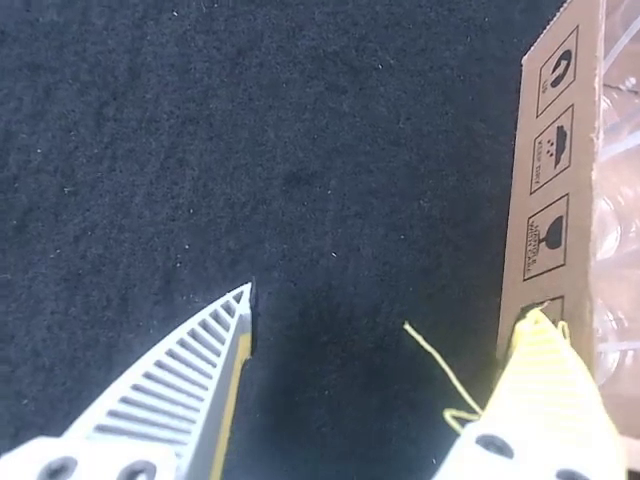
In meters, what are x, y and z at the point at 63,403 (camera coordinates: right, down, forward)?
(-0.074, 0.051, 0.138)

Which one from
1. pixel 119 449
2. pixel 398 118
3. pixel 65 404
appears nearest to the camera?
pixel 119 449

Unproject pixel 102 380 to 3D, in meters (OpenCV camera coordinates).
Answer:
(-0.064, 0.045, 0.141)

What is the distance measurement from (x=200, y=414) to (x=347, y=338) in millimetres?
72

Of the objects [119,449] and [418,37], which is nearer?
[119,449]

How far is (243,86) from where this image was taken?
6.85 inches

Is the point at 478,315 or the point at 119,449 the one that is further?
the point at 478,315

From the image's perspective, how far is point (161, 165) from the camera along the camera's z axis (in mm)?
162

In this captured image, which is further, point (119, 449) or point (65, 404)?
point (65, 404)

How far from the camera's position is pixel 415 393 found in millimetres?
147

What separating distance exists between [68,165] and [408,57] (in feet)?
0.44

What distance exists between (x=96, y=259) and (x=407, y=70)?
5.36 inches

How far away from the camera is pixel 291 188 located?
164 mm

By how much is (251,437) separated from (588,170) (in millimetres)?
122

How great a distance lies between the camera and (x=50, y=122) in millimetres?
163

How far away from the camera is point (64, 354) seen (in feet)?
0.47

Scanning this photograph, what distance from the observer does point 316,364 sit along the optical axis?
0.15 m

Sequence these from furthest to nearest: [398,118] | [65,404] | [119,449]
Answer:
[398,118] → [65,404] → [119,449]

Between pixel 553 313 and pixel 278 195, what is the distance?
9.3 cm

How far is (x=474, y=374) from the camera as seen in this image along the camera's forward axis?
0.15 m

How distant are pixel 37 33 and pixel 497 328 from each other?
200mm

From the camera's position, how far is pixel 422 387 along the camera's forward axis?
0.486 ft

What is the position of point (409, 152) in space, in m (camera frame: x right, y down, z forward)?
(0.038, -0.031, 0.172)
